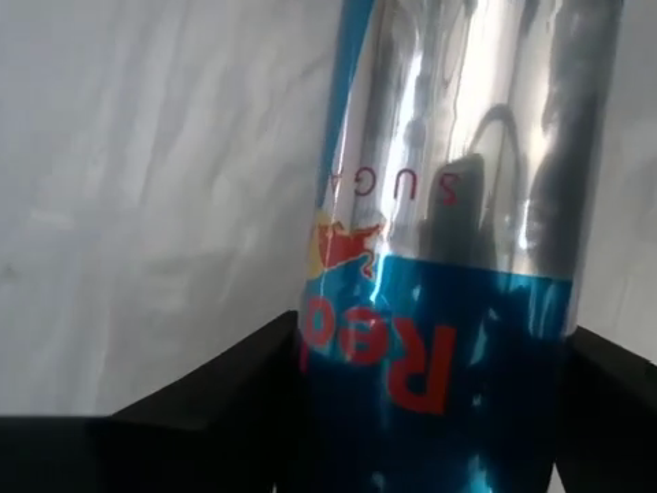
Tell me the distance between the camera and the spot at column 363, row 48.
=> About 0.075 m
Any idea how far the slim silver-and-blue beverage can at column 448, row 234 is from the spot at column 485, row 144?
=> About 0.016 m
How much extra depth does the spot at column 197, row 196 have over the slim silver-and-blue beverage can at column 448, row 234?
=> About 0.043 m
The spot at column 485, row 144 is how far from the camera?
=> About 0.069 m
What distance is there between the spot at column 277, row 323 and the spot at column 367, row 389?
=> About 0.031 m
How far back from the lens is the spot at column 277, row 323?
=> About 0.096 m
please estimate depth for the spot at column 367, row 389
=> About 0.071 m
